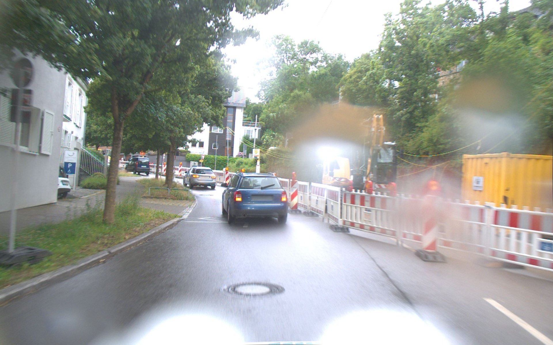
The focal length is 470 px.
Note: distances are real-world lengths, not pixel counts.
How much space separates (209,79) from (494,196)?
13583 mm

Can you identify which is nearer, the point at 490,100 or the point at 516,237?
the point at 516,237

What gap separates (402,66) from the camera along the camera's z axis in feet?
89.8

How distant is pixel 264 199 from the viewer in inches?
484

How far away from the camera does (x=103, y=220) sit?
10.8 m

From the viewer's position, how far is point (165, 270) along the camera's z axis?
715 cm

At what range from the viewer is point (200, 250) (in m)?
8.94

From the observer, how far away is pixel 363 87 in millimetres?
29905

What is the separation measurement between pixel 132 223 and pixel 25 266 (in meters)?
4.42

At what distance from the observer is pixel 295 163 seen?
1762 inches

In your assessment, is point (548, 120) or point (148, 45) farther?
point (548, 120)

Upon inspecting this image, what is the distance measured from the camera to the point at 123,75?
11.2 meters

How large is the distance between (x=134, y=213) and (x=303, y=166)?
1220 inches

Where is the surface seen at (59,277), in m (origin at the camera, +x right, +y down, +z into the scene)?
(-3.01, 1.41, 6.32)

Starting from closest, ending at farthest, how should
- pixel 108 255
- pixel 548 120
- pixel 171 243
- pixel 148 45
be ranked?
1. pixel 108 255
2. pixel 148 45
3. pixel 171 243
4. pixel 548 120

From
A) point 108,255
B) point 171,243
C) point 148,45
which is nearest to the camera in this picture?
point 108,255

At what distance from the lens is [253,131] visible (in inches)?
3004

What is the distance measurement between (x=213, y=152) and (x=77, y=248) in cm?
6563

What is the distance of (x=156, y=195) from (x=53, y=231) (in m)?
12.3

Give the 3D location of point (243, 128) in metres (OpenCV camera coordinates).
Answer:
(-6.08, -6.39, 75.97)

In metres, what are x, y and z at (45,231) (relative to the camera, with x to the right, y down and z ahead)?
(-4.54, 1.14, 8.95)

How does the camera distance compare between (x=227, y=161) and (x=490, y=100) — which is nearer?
(x=490, y=100)

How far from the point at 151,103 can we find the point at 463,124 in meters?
14.5
